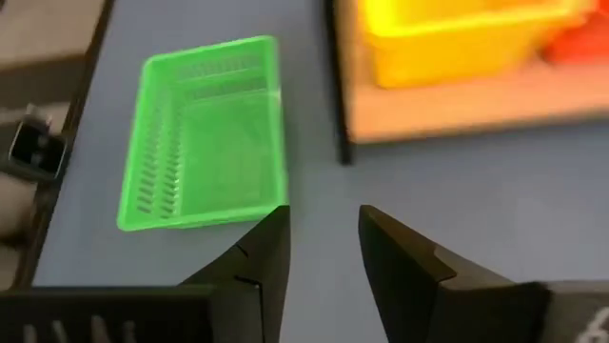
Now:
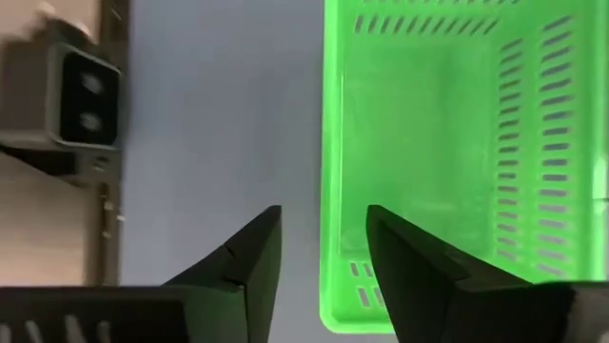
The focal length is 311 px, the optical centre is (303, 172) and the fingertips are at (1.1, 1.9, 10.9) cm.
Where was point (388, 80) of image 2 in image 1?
[206, 123]
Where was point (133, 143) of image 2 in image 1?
[72, 171]
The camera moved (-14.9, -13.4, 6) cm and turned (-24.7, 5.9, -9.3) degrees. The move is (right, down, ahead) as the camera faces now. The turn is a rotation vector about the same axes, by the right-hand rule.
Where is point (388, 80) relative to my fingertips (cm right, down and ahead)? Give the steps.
In image 1: (206, 123)
Lens distortion: small
Corrected for the turn = (206, 123) rotated by (24.7, -5.9, 9.3) degrees = (169, -64)
Shift in x = 169 - 388 = -219 px
Pixels from centre = 169 - 303 = -134 px
Depth = (focal length * move right - pixels from centre * move ahead) / shift = (311 * (-14.9) - (-134) * 6) / (-219) = (-4633.9 - (-804)) / (-219) = -3829.9 / (-219) = 17.5 cm
Right of the camera = (x - centre x) * depth / focal length = (388 - 303) * 17.5 / 311 = 4.8 cm
Down from the camera = (y - centre y) * depth / focal length = (80 - 172) * 17.5 / 311 = -5.2 cm
Offset = (right, down, depth) - fingertips = (4.8, -5.2, 17.5) - (1.1, 1.9, 10.9) = (3.7, -7.1, 6.6) cm
If I closed now, would that point be between the fingertips? no
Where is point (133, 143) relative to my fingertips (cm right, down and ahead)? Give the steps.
In image 1: (72, 171)
Lens distortion: small
Corrected for the turn = (72, 171) rotated by (24.7, -5.9, 9.3) degrees = (-4, -32)
Shift in y = -32 - 143 = -175 px
Pixels from centre = -32 - 172 = -204 px
Depth = (focal length * move down - pixels from centre * move ahead) / shift = (311 * (-13.4) - (-204) * 6) / (-175) = (-4167.4 - (-1224)) / (-175) = -2943.4 / (-175) = 16.8 cm
Right of the camera = (x - centre x) * depth / focal length = (133 - 303) * 16.8 / 311 = -9.2 cm
Down from the camera = (y - centre y) * depth / focal length = (143 - 172) * 16.8 / 311 = -1.6 cm
Offset = (right, down, depth) - fingertips = (-9.2, -1.6, 16.8) - (1.1, 1.9, 10.9) = (-10.3, -3.5, 5.9) cm
If I closed now, would that point be between the fingertips? no
